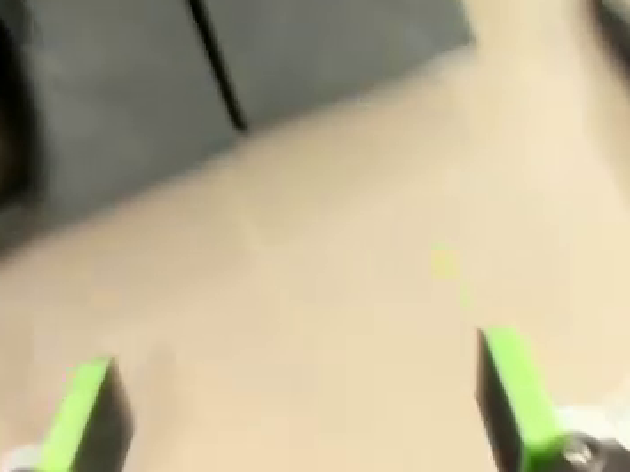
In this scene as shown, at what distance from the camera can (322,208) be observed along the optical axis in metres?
0.471

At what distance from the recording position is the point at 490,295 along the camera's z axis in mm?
513

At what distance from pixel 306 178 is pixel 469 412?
222 millimetres

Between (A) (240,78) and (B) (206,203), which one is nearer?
(A) (240,78)

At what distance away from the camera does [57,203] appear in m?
0.338

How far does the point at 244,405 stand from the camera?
0.420 metres

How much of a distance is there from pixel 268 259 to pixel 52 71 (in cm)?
19.4

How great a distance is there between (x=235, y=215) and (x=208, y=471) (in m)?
0.175

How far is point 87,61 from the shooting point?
34.3 centimetres

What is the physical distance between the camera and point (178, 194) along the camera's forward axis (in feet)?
1.418

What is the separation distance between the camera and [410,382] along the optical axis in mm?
470

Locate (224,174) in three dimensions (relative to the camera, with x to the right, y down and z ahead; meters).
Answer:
(-0.063, -0.043, 0.448)

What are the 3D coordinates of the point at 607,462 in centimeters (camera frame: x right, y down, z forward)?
(4.9, 3.9, 9.6)

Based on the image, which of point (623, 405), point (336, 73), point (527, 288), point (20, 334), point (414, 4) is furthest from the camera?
point (623, 405)

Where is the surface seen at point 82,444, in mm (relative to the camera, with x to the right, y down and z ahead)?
(-45, 42, 117)

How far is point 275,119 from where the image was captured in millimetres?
401

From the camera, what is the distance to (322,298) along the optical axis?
0.457 m

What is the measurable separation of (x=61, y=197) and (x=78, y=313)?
0.089 meters

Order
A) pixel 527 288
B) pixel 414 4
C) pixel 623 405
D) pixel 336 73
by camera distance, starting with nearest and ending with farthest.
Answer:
pixel 336 73, pixel 414 4, pixel 527 288, pixel 623 405

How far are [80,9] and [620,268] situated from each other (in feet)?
1.704

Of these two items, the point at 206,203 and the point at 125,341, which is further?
the point at 206,203

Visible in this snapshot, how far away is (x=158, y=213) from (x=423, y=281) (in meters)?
0.205

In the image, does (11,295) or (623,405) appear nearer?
(11,295)
